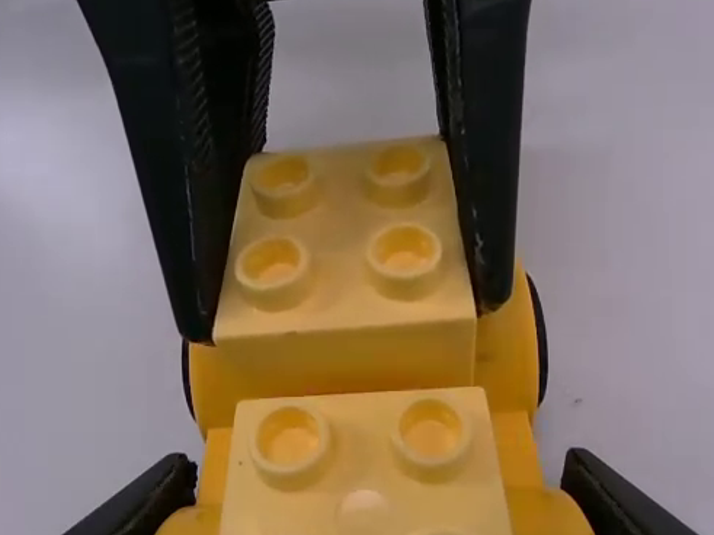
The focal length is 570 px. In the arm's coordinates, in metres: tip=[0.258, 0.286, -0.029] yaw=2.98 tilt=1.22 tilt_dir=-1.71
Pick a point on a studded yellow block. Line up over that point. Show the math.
Studded yellow block: pixel (346, 298)
Going straight down, the gripper lands at: (379, 484)
Offset right in the image ~ -0.001 m
Offset up in the image ~ 0.008 m
Image right, in the arm's axes = (cos(yaw), sin(yaw)) = (cos(2.98), sin(2.98)) = (-0.987, 0.161)
Image up, in the arm's axes = (-sin(yaw), cos(yaw)) = (-0.161, -0.987)
Move = offset right * image right + offset up * image up = -0.001 * (-0.987, 0.161) + 0.008 * (-0.161, -0.987) = (0.000, -0.008) m
New position = tip + move = (0.258, 0.286) + (0.000, -0.008) = (0.258, 0.278) m
Distance to move = sqrt(0.000**2 + (-0.008)**2) = 0.008 m
Lined up before the move (within 0.02 m)? 0.008 < 0.02, so yes
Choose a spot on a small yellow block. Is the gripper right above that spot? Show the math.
Small yellow block: pixel (365, 509)
Going straight down, the gripper lands at: (379, 484)
Offset right in the image ~ 0.001 m
Offset up in the image ~ -0.017 m
Image right, in the arm's axes = (cos(yaw), sin(yaw)) = (cos(2.98), sin(2.98)) = (-0.987, 0.161)
Image up, in the arm's axes = (-sin(yaw), cos(yaw)) = (-0.161, -0.987)
Move = offset right * image right + offset up * image up = 0.001 * (-0.987, 0.161) + (-0.017) * (-0.161, -0.987) = (0.002, 0.017) m
New position = tip + move = (0.258, 0.286) + (0.002, 0.017) = (0.260, 0.303) m
Distance to move = sqrt(0.002**2 + 0.017**2) = 0.017 m
Lined up (within 0.02 m)? 0.017 < 0.02, so yes
